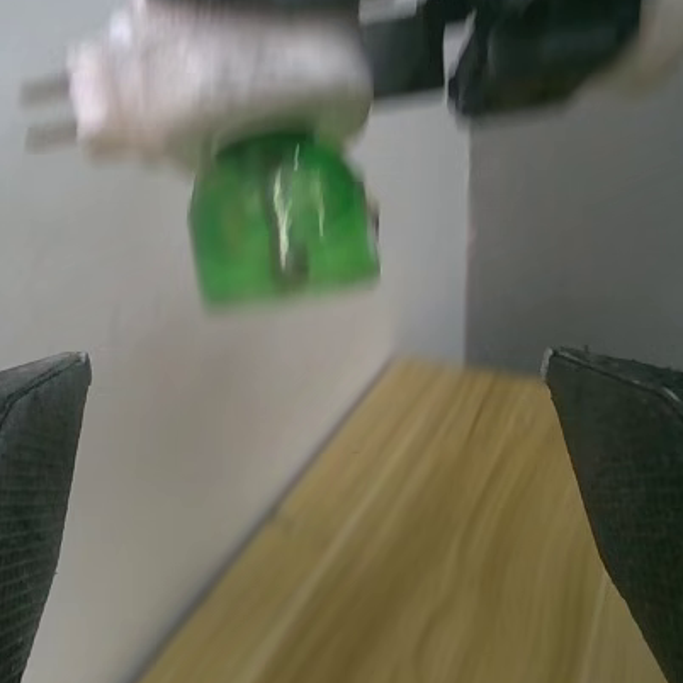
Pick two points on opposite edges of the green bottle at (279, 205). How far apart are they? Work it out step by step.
Actual size ≈ 3.0 cm
Edge pixels: (268, 134), (294, 294)
Size in pixels = √((294 - 268)² + (294 - 134)²) = 162 px
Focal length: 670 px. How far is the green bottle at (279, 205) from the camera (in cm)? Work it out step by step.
Depth = focal length · actual size / size in pixels = 670 · 3.0 / 162 = 12.4 cm
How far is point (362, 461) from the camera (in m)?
0.483
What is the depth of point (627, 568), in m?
0.081
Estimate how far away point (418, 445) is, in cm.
48.9
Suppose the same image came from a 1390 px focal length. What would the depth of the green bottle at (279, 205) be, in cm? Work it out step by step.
Depth = focal length · actual size / size in pixels = 1390 · 3.0 / 162 = 25.7 cm
